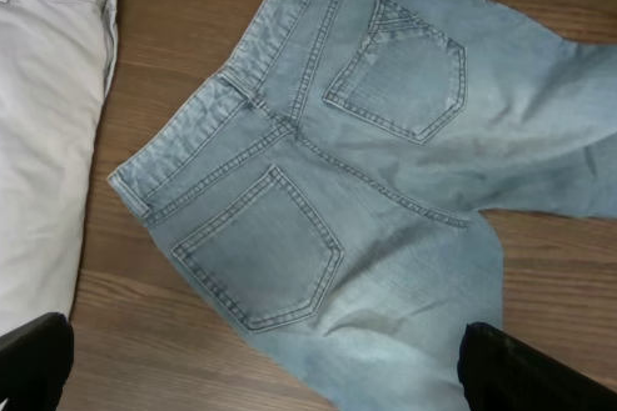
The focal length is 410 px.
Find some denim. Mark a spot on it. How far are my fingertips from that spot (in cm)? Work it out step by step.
Where the fingertips would meet: pixel (265, 337), depth ≈ 9.5 cm
Denim: pixel (399, 111), depth ≈ 41.8 cm
Forward = object depth − fingertip depth = 41.8 − 9.5 = 32.3 cm
Right of the fingertips ≈ 13.5 cm
Down from the fingertips ≈ -11.9 cm
Straight-line distance = √(forward² + right² + down²) = √(32.3² + 13.5² + (-11.9)²) = 37.0 cm
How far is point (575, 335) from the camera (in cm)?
41.0
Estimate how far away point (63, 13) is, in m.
0.375
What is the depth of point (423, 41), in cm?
42.3
